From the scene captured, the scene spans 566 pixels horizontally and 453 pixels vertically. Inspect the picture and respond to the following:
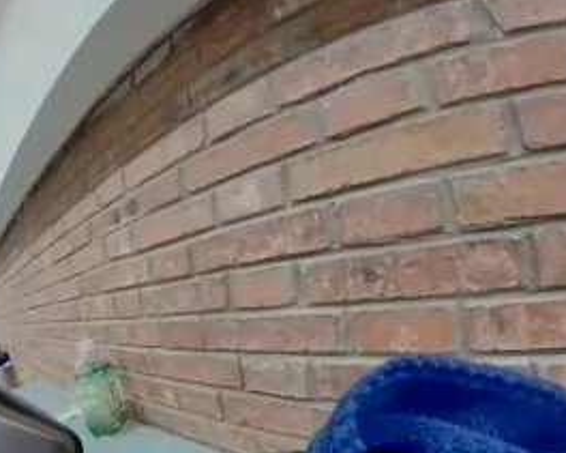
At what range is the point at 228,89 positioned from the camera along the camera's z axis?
45.3 centimetres

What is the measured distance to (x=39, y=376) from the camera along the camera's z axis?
1.203 meters

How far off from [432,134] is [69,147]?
0.876 m

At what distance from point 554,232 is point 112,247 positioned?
2.390ft

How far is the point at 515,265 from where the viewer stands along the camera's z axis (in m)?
0.243

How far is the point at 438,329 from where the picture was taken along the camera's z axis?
11.03 inches

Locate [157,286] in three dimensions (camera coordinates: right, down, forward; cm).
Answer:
(-22.2, 10.0, 55.4)

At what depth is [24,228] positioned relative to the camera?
3.722ft

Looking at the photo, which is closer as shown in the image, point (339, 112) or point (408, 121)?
point (408, 121)

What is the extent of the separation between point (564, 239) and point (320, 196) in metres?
0.246

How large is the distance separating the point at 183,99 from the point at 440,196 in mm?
414

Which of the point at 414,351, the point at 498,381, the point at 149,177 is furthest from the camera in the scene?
the point at 149,177

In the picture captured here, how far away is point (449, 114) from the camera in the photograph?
0.283 m

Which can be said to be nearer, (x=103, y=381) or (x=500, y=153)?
(x=500, y=153)

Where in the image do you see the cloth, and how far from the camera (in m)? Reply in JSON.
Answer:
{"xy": [451, 432], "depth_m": 0.069}

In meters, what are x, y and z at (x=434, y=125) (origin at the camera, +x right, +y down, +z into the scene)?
(0.141, -0.100, 0.291)

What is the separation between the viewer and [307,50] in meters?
0.377

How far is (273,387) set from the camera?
15.69 inches
